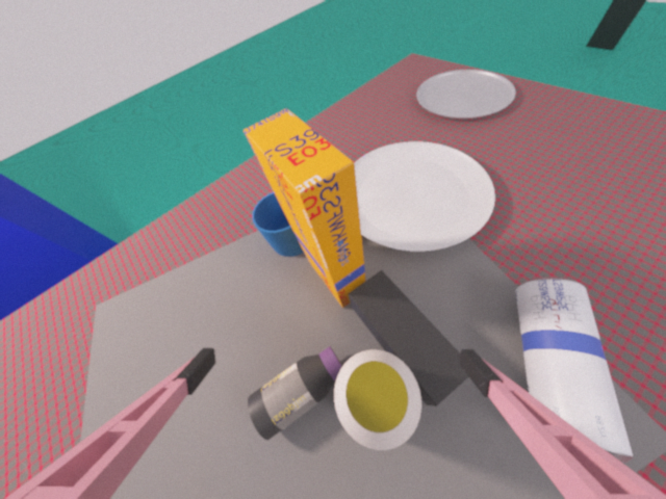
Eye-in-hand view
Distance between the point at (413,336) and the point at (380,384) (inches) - 4.5 inches
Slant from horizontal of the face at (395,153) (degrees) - 23°
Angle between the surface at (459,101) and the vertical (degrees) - 90°
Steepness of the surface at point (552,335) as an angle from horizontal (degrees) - 38°
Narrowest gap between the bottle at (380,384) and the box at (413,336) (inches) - 0.3 inches
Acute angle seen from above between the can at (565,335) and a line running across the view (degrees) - 76°
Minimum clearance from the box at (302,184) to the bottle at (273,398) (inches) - 1.9 inches
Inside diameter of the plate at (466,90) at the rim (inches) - 6.7 inches
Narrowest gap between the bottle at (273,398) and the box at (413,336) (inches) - 1.8 inches
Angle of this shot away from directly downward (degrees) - 33°
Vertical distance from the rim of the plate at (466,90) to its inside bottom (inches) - 0.4 inches
